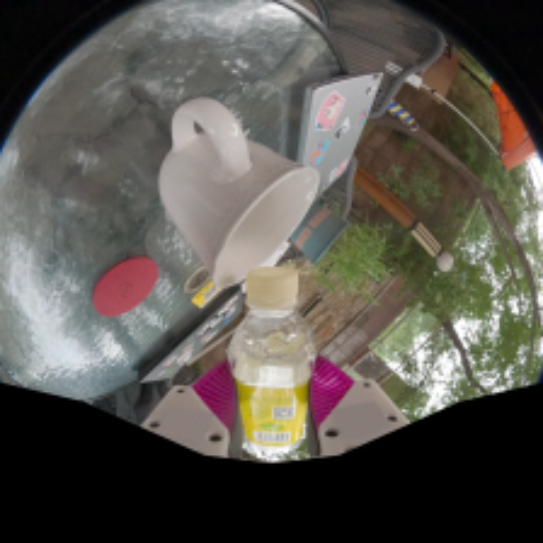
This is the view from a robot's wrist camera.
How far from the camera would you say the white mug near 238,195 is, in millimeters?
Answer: About 93 mm.
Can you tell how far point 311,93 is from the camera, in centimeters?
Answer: About 16 cm.
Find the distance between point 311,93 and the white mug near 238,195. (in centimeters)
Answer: About 18 cm.
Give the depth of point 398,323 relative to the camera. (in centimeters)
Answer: About 304 cm.
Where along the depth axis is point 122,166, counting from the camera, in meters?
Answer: About 0.10 m.
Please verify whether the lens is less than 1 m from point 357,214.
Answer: No.
